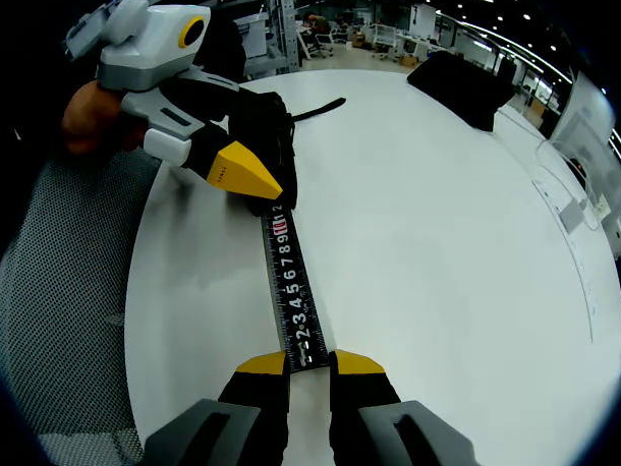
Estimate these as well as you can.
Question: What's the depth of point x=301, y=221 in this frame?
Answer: 0.175m.

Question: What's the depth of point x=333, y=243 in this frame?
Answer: 0.163m.

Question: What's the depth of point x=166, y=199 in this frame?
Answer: 0.204m.

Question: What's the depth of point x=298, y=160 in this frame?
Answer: 0.215m.

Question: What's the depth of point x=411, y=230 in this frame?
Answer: 0.165m.

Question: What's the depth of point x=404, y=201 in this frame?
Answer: 0.180m.

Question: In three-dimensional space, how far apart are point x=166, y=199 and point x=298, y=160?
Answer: 0.156m.

